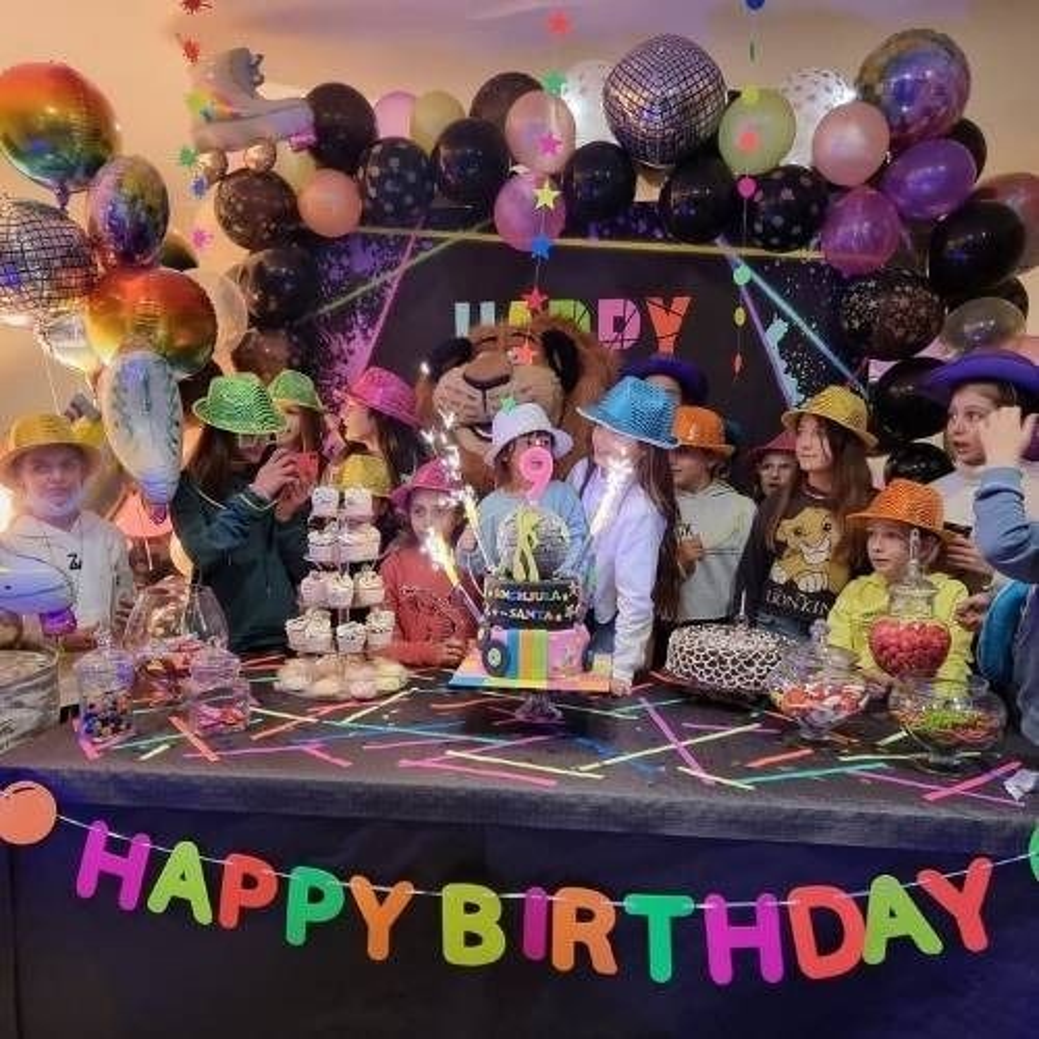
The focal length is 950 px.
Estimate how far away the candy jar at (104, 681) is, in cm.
206.8
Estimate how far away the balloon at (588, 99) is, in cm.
346.3
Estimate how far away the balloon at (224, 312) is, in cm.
345.9
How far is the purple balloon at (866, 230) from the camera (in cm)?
318.8
